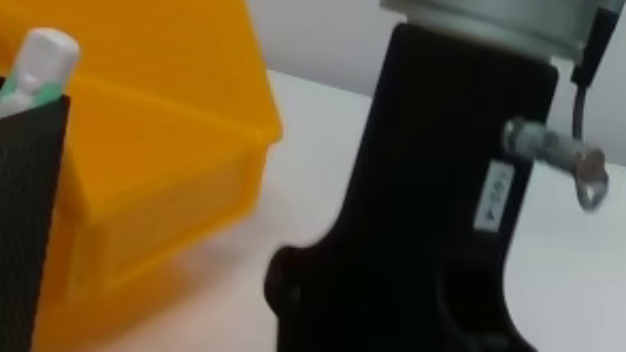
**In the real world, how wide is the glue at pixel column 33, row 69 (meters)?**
0.015

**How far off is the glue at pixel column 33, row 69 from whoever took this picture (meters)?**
0.363

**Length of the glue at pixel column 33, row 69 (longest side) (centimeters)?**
2.4

